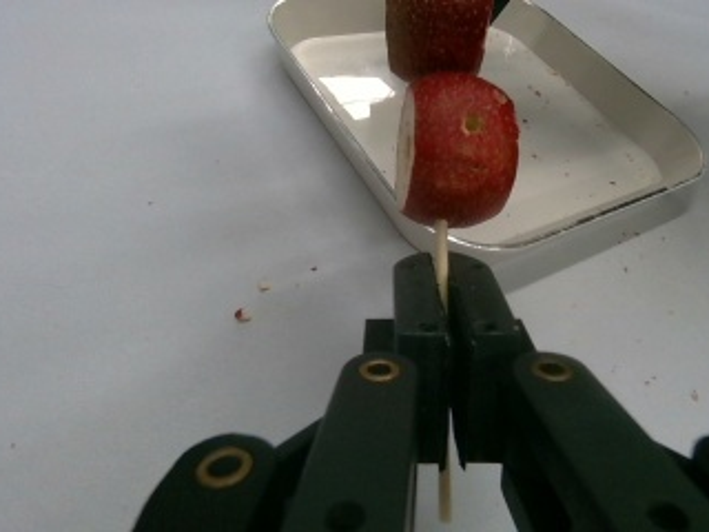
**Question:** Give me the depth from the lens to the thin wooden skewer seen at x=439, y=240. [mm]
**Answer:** 94 mm

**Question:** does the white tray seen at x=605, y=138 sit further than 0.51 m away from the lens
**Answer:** no

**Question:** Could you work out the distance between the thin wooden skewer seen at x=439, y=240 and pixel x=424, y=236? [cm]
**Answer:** 5.0 cm

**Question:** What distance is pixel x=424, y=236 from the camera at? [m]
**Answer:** 0.144 m

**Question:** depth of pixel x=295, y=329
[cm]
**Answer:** 13.2 cm

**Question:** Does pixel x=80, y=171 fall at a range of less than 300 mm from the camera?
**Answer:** yes

